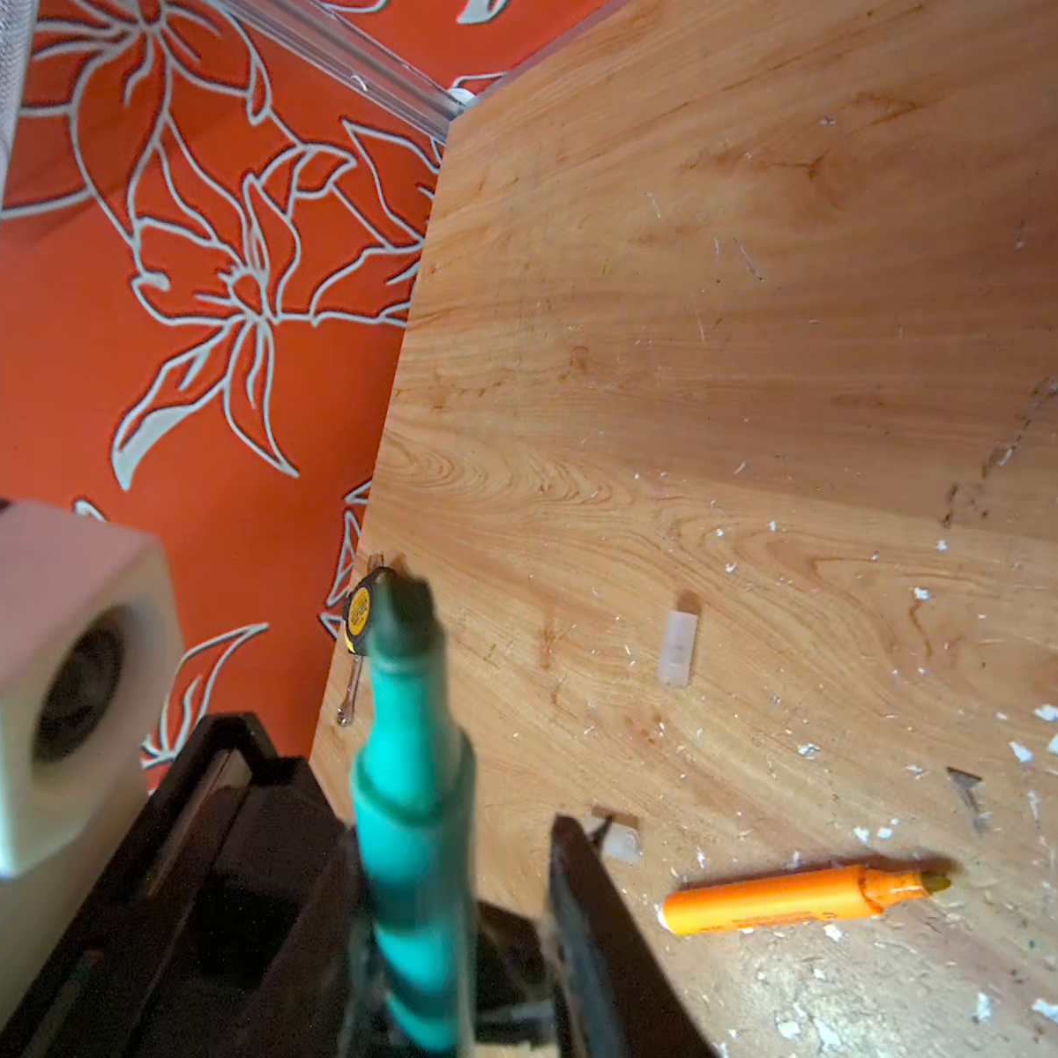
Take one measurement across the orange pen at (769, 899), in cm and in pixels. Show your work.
Physical size ≈ 11.8 cm
Edges: (660, 911), (948, 882)
Size in the image = sqrt((948 - 660)^2 + (911 - 882)^2) = 289 px
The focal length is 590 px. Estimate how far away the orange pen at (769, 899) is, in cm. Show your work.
Depth = focal length * physical size / size in the image = 590 * 11.8 / 289 = 24.1 cm
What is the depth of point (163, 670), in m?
0.089
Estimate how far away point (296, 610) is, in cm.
68.6
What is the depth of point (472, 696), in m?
0.448
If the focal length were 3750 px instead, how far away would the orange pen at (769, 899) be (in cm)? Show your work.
Depth = focal length * physical size / size in the image = 3750 * 11.8 / 289 = 153.1 cm
